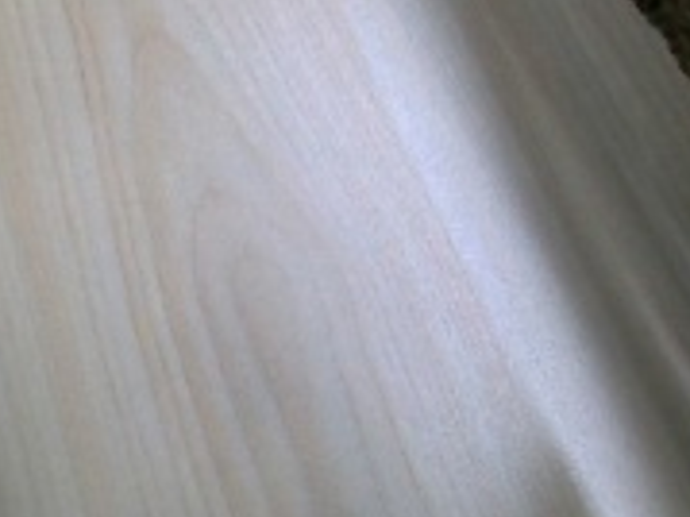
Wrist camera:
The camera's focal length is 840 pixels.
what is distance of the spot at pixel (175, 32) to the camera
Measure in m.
About 0.164m
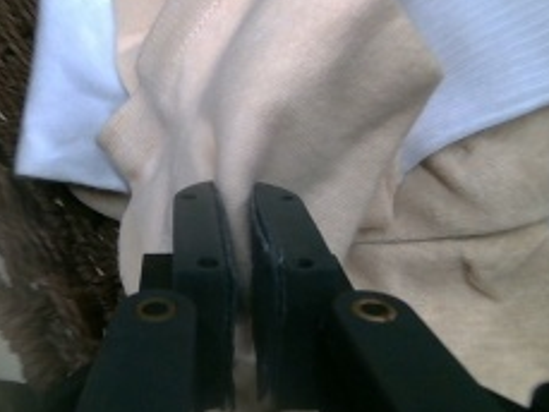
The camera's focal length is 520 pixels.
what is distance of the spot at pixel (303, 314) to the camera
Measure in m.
About 0.081m
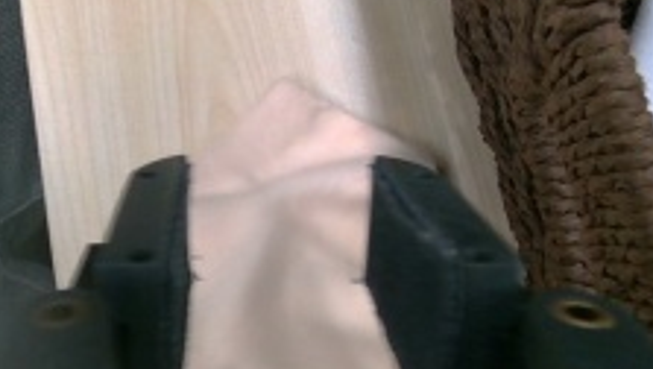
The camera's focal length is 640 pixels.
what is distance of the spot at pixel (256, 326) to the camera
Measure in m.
About 0.213m
